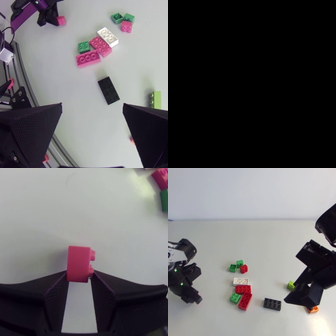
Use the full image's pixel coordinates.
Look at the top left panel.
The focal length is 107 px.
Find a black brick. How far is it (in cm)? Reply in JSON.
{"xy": [108, 90], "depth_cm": 25.0}
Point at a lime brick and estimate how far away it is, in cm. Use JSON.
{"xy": [155, 99], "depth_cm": 21.0}
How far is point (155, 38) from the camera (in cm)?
28.0
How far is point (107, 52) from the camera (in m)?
0.276
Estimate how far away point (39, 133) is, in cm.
6.6
